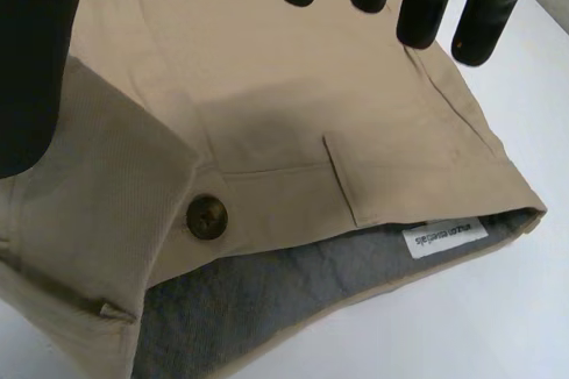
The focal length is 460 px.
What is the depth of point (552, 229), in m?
0.339
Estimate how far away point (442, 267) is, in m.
0.263
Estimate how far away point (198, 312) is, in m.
0.186
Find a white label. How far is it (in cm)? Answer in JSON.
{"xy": [445, 236], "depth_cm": 27.5}
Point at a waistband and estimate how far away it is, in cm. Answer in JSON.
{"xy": [282, 207], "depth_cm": 22.5}
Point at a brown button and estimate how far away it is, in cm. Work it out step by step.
Position in the image: (208, 216)
Edges: (206, 194), (206, 240)
Span in the image = 240 - 194 = 46 px
Physical span ≈ 1.9 cm
Depth = focal length * physical span / span in the image = 460 * 1.9 / 46 = 19.0 cm
